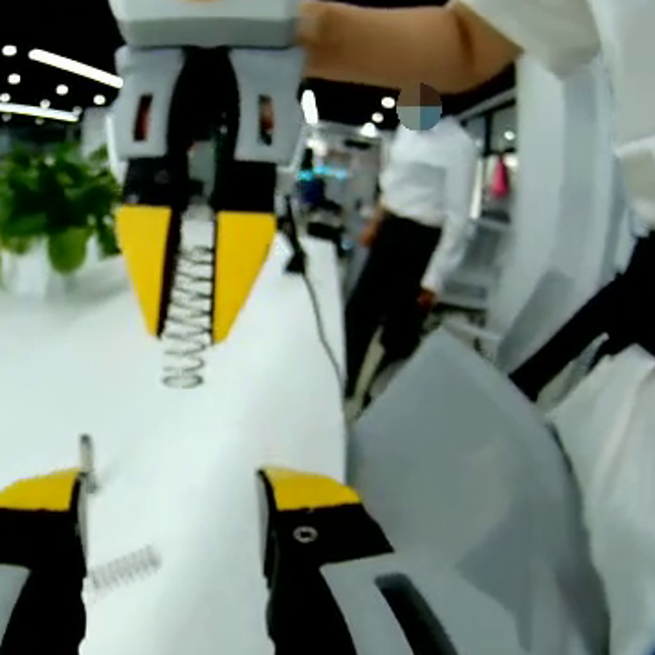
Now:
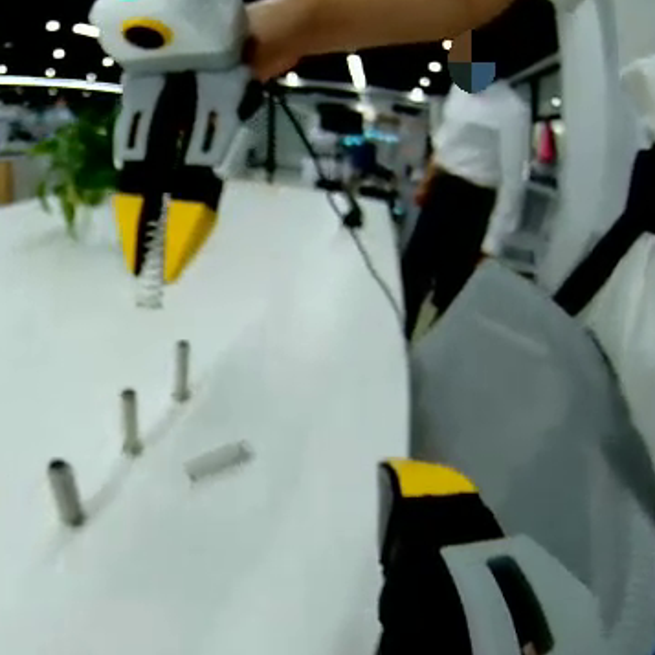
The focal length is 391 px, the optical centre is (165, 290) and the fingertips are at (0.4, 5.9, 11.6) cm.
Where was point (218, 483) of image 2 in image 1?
[123, 591]
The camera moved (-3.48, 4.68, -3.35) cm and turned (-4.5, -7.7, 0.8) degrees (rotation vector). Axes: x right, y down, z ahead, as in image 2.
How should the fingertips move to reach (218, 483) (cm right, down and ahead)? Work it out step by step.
Same point in image 1: (123, 591)
Lens distortion: too large to triangulate
Estimated depth ≈ 25.4 cm
Right of the camera ≈ 3.8 cm
Down from the camera ≈ 13.9 cm
From the fingertips = (right, down, depth) - fingertips = (3.8, 13.9, 25.4) - (0.4, 5.9, 11.6) = (3.4, 8.0, 13.8) cm
Between the fingers? no
